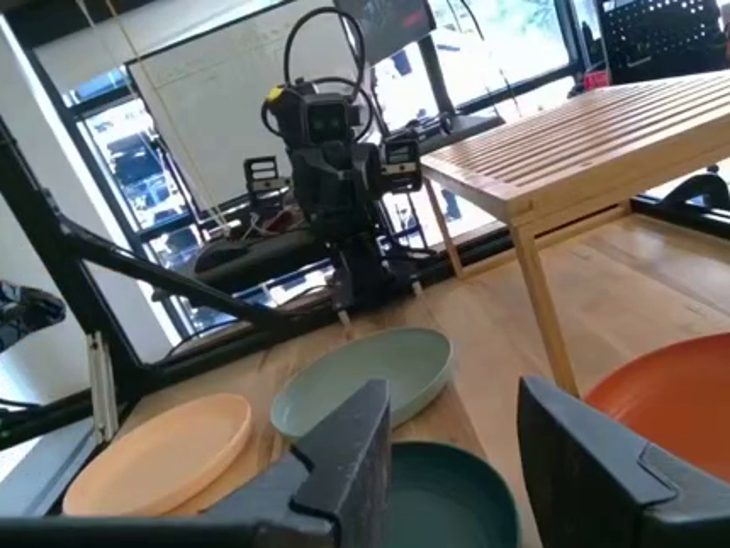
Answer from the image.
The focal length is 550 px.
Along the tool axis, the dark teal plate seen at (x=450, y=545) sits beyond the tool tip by 0.150 metres.
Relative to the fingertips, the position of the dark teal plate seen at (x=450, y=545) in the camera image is lower.
